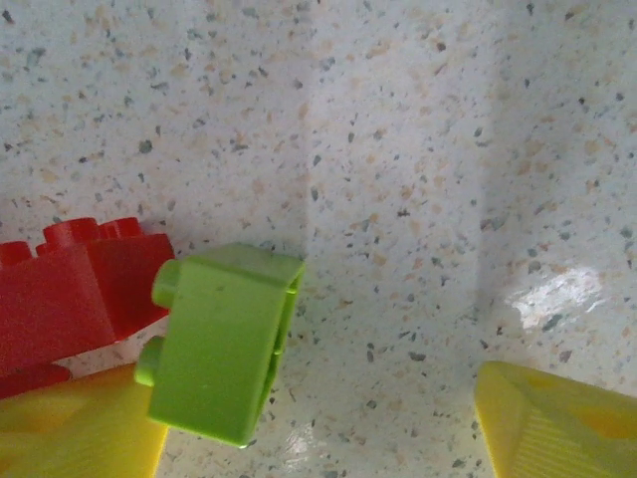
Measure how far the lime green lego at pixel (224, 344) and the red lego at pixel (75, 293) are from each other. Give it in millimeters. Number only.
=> 29
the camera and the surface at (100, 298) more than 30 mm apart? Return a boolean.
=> true
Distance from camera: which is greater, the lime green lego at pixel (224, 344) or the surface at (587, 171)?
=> surface at (587, 171)
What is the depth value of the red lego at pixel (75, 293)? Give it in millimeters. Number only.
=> 69
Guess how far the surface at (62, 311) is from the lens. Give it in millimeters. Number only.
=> 70
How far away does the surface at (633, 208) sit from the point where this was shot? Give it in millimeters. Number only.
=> 92
